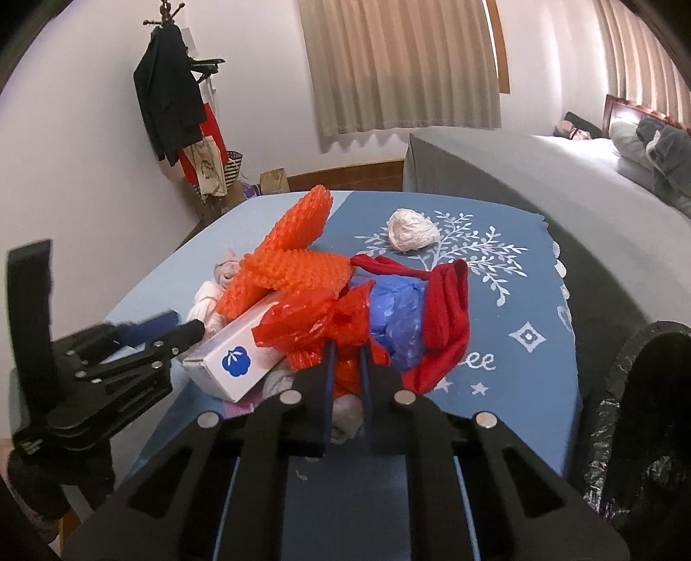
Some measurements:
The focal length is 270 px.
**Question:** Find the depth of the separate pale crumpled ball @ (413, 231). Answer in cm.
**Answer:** Estimated at 27.0 cm.

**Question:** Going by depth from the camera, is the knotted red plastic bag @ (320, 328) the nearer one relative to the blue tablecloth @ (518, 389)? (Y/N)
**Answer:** Y

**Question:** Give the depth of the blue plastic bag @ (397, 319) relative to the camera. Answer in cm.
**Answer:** 16.6 cm or so.

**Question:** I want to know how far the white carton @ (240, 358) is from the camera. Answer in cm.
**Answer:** It's about 13.3 cm away.

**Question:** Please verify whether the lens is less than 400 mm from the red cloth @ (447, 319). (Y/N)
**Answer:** Y

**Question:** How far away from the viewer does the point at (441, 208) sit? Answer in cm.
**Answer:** Around 36.5 cm.

